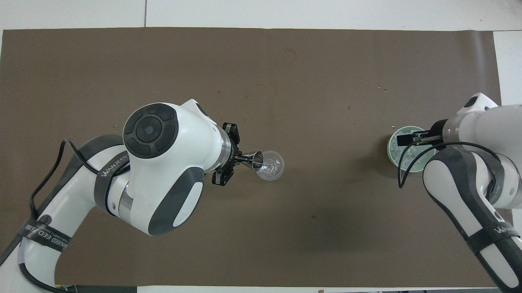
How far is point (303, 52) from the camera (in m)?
0.889
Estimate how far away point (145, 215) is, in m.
0.349
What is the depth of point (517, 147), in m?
0.440
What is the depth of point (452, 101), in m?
0.878
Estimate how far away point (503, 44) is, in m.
0.887
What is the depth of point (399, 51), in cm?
88.8
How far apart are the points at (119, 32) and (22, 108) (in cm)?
38.5
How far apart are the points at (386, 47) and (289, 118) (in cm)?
38.7
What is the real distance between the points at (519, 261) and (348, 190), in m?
0.490
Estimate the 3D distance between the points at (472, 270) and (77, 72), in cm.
133.9
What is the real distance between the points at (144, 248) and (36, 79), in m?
0.634
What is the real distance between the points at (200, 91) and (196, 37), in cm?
17.6
